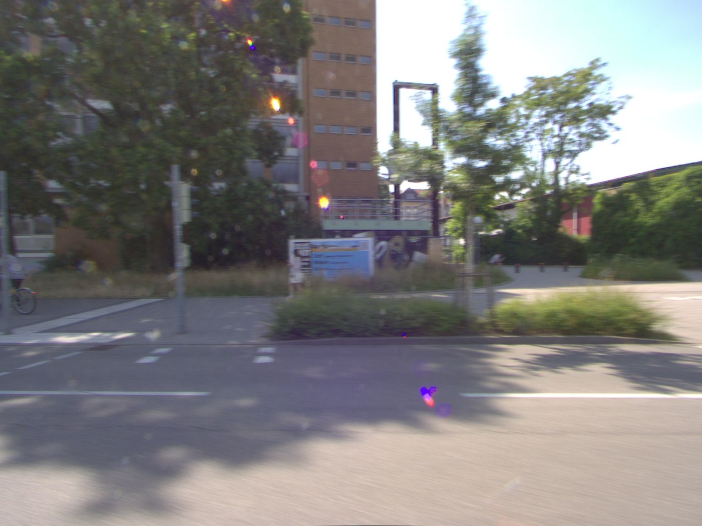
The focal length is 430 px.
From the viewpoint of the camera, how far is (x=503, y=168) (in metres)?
7.73

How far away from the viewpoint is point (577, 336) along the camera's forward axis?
25.7 ft

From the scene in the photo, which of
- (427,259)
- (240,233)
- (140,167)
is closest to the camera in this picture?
(140,167)

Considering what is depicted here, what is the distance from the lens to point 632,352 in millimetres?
6975

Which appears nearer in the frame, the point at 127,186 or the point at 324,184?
the point at 127,186

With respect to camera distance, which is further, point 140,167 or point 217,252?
point 217,252

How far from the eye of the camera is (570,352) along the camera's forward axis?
7.02 metres

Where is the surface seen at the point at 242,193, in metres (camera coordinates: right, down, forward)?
(-4.74, -2.90, 19.10)

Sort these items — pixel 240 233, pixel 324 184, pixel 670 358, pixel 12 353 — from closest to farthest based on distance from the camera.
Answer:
pixel 670 358 → pixel 12 353 → pixel 240 233 → pixel 324 184

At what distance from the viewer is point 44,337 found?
936cm

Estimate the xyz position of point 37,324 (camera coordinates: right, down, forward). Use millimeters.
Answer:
(-7706, 1459, 10927)

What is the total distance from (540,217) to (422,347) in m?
36.3

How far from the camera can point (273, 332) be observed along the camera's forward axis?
8560 mm

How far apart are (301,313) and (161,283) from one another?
12986 mm

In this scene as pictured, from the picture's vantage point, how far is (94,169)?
631 inches

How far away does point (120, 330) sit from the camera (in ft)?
32.5

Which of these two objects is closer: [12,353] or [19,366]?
[19,366]

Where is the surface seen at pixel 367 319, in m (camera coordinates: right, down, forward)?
(0.31, 1.03, 8.09)

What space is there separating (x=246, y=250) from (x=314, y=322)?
17.4 m

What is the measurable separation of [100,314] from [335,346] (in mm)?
7779

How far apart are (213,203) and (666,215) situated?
88.3ft

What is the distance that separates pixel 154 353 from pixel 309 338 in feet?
8.88

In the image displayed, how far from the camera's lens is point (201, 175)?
59.2 ft
